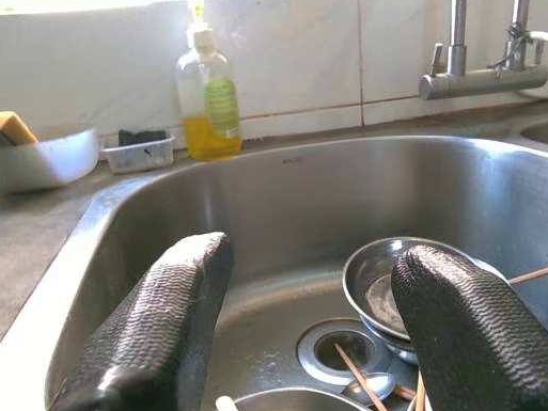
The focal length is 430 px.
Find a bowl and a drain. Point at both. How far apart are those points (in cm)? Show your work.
Bowl: pixel (63, 156), depth ≈ 46.9 cm
Drain: pixel (317, 354), depth ≈ 50.3 cm
Difference in the image plane ≈ 36.0 cm
Depth difference = 50.3 - 46.9 = 3.4 cm
Distance = √(difference in the image plane² + depth difference²) = √(36.0² + 3.4²) = 36.2 cm
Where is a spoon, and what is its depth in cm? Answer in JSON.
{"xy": [381, 381], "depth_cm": 43.7}
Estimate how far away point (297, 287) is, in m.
0.599
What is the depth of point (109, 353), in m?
0.061
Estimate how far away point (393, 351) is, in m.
0.465
